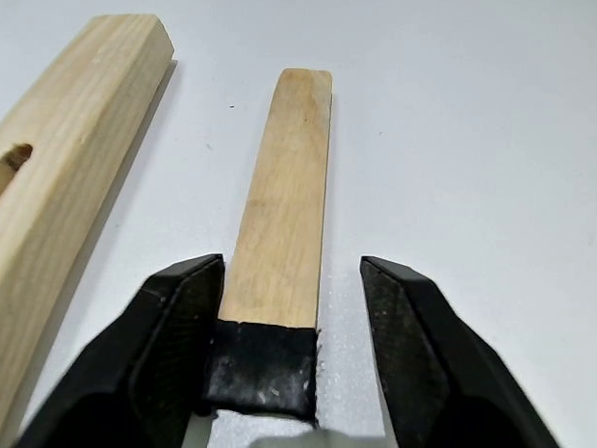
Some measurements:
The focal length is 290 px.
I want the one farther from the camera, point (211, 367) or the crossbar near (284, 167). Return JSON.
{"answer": "crossbar near (284, 167)"}

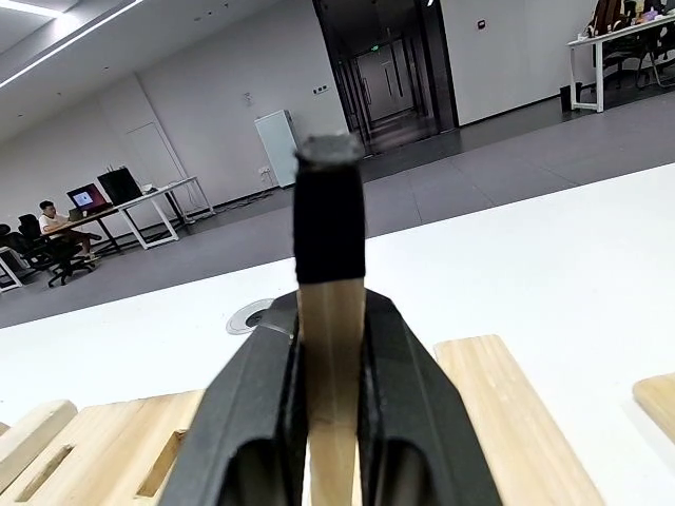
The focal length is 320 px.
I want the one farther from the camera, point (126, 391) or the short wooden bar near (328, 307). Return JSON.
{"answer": "point (126, 391)"}

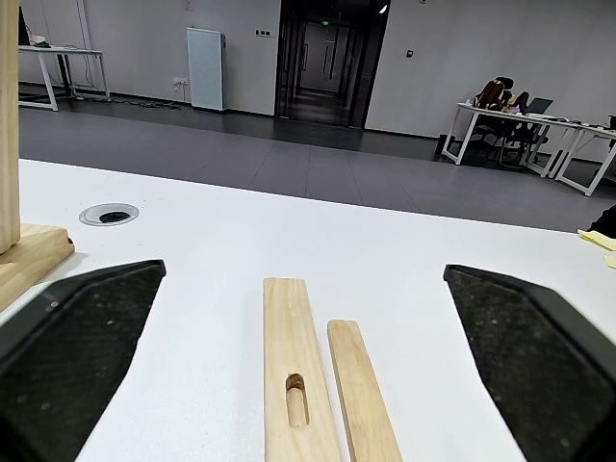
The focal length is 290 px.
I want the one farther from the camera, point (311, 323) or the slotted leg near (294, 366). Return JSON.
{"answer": "point (311, 323)"}

